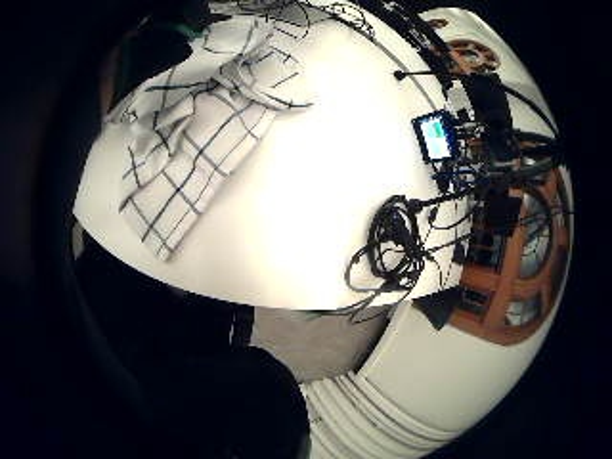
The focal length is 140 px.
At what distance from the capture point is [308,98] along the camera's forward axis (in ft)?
0.52

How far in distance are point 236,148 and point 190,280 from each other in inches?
6.30

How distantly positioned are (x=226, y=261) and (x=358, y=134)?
0.27 metres

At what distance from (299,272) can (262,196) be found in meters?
0.11

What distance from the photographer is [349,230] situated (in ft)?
0.72

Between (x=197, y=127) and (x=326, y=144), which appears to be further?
(x=326, y=144)

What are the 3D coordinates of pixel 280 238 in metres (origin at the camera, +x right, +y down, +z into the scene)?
(-0.037, 0.021, 0.175)

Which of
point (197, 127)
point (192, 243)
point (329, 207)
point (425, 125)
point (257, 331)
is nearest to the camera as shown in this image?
point (197, 127)

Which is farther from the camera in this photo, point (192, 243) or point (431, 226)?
point (431, 226)

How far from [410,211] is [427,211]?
0.414 ft

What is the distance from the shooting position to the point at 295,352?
3.761 feet

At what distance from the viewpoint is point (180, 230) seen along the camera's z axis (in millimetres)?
118

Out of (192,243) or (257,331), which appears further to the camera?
(257,331)

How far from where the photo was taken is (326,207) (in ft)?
0.65

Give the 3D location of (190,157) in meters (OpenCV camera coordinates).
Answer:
(-0.121, -0.064, 0.110)

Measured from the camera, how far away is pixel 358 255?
201 millimetres

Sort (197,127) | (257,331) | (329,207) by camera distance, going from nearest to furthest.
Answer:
1. (197,127)
2. (329,207)
3. (257,331)

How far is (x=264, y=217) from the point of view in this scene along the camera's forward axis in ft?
0.55

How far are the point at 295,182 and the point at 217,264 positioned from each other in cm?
13.8

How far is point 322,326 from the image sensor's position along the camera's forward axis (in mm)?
1197

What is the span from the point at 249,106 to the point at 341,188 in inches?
6.59

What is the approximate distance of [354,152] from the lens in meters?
0.21

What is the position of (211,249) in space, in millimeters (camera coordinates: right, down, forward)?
(-113, 33, 143)
